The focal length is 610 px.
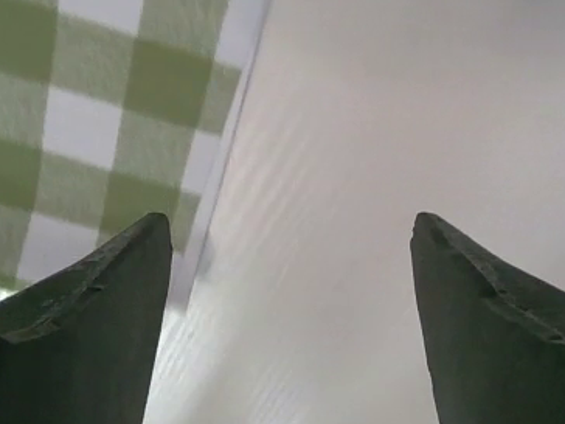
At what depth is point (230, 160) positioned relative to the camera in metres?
0.204

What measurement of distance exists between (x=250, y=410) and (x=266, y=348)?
0.042 m

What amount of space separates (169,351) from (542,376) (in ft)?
0.672

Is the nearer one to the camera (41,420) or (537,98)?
(41,420)

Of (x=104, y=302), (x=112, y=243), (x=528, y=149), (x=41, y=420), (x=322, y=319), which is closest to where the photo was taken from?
(x=41, y=420)

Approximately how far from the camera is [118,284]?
4.15 inches

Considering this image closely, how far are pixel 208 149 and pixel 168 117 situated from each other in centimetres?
1.7

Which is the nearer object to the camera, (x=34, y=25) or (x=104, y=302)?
(x=104, y=302)

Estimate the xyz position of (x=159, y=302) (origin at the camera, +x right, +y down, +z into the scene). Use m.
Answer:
(-0.027, 0.020, 0.138)

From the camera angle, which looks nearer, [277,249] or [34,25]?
[34,25]

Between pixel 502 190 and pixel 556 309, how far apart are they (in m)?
0.127

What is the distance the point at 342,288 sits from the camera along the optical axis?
23.7cm

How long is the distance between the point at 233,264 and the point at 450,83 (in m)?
0.104

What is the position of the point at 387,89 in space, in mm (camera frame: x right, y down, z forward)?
(33, -39, 187)

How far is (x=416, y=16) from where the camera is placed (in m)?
0.173

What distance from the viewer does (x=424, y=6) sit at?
0.561ft

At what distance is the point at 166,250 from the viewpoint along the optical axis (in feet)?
0.483

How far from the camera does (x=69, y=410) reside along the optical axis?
3.33 inches

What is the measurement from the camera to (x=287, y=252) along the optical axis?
0.745 ft

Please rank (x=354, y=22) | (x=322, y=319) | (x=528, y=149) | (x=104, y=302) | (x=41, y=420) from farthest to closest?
(x=322, y=319) > (x=528, y=149) > (x=354, y=22) > (x=104, y=302) > (x=41, y=420)

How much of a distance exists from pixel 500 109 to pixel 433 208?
43mm

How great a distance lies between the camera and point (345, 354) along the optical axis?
10.17 inches

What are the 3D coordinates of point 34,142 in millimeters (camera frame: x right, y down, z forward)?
(-83, -24, 203)
